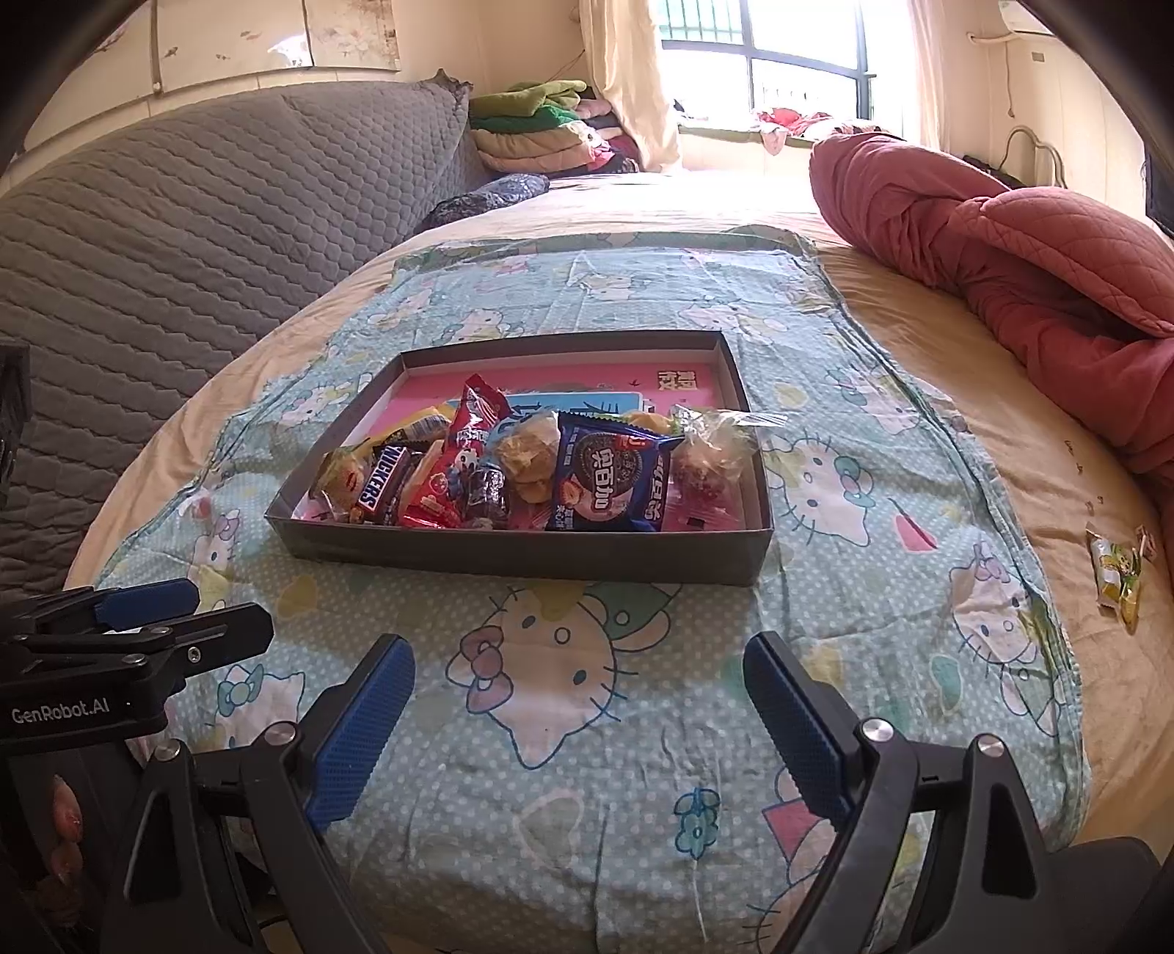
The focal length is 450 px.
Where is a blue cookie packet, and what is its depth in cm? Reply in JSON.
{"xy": [611, 473], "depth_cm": 22.6}
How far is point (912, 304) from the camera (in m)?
0.454
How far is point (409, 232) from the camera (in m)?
1.019
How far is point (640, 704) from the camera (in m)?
0.179
